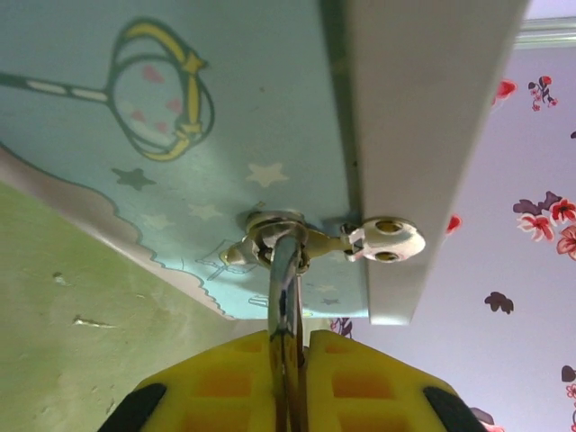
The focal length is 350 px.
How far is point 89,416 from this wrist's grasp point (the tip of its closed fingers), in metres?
0.074

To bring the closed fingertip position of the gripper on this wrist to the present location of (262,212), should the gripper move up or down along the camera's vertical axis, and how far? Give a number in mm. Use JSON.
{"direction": "up", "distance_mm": 30}

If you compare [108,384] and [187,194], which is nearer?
[187,194]

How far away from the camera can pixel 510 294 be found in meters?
0.575

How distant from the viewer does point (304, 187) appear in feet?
0.210

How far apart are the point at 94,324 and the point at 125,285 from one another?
0.016 metres

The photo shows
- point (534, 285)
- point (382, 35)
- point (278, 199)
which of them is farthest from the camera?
point (534, 285)

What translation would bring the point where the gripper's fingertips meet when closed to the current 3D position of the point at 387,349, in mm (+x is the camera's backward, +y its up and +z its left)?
(-506, -199, -169)

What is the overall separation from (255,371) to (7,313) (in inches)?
2.52

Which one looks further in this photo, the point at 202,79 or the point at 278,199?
the point at 278,199

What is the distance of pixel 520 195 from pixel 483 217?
7.1cm

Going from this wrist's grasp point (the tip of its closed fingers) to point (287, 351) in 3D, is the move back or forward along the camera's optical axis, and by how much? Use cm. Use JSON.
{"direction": "back", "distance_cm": 3.1}

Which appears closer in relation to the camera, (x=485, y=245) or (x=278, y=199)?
(x=278, y=199)

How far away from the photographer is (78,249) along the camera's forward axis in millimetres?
102

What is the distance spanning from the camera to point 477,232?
61.0 cm

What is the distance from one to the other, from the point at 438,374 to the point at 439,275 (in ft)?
0.529

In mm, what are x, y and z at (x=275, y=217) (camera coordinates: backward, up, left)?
(-73, 0, 3)

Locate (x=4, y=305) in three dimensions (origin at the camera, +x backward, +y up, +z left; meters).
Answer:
(-0.084, -0.022, 0.068)

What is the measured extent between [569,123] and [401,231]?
733 millimetres

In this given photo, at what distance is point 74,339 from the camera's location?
103 millimetres

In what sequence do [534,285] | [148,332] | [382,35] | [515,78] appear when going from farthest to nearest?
[515,78] → [534,285] → [148,332] → [382,35]

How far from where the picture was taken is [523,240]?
23.18 inches

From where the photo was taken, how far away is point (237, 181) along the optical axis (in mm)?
64

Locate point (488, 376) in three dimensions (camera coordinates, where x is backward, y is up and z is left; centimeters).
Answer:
(-55.7, -25.6, -31.9)

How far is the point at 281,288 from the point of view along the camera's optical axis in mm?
67

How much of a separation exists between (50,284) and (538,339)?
672 mm

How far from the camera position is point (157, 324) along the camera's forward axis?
14.1cm
